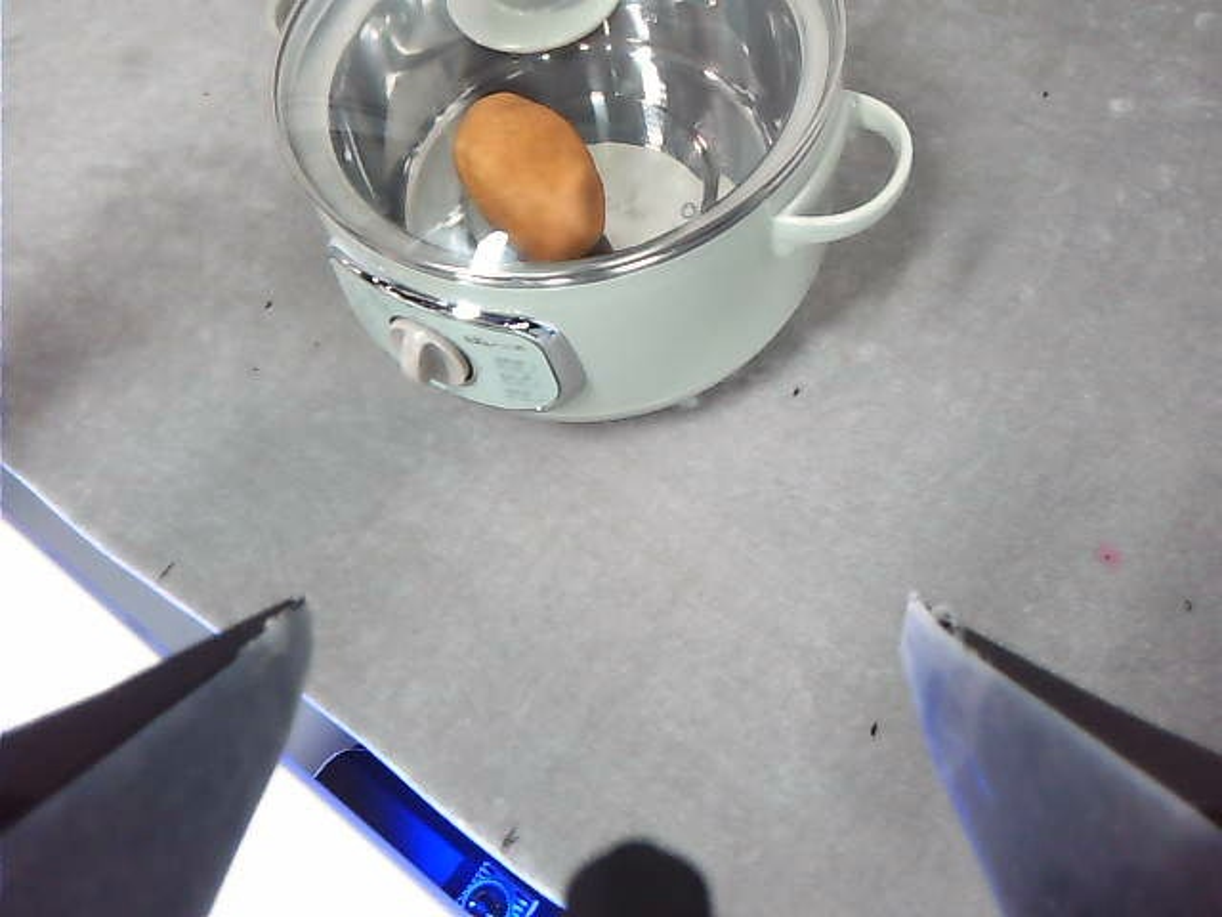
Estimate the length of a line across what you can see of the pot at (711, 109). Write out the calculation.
True span ≈ 22.4 cm
Opposite edges: (319, 210), (886, 210)
Span in pixels = 886 − 319 = 567 px
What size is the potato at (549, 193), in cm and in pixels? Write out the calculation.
True span ≈ 7.9 cm
Opposite edges: (468, 112), (596, 240)
Span in pixels = √((596 − 468)² + (240 − 112)²) = 181 px
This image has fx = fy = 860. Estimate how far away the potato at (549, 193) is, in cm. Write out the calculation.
Distance = focal length × true span ÷ span in pixels = 860 × 7.9 ÷ 181 = 37.5 cm
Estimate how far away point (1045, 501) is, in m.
0.402
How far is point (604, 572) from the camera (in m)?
0.411
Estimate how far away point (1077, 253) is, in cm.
45.2
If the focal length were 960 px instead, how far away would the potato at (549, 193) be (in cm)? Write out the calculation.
Distance = focal length × true span ÷ span in pixels = 960 × 7.9 ÷ 181 = 41.9 cm
